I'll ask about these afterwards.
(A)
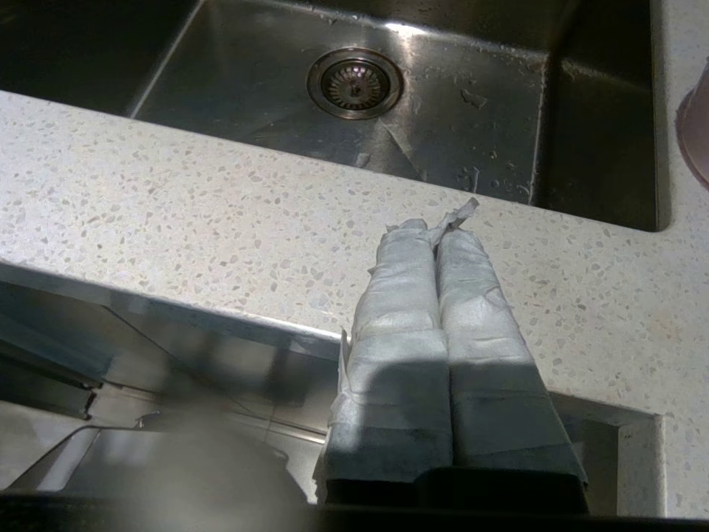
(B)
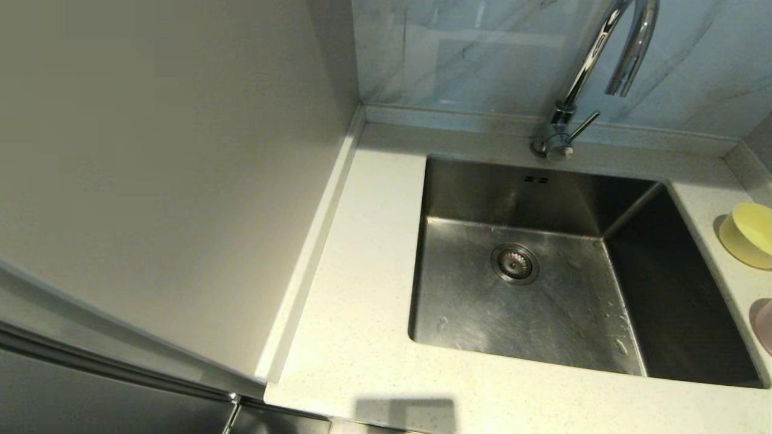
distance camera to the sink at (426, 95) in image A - 59.4 centimetres.
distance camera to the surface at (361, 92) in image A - 59.7 centimetres.
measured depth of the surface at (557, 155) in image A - 50.5 centimetres.
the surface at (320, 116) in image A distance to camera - 58.5 centimetres.
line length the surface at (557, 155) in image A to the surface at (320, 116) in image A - 28.0 centimetres.
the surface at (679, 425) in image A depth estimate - 20.3 centimetres.
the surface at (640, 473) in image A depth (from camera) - 20.6 centimetres.
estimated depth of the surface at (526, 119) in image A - 56.7 centimetres.
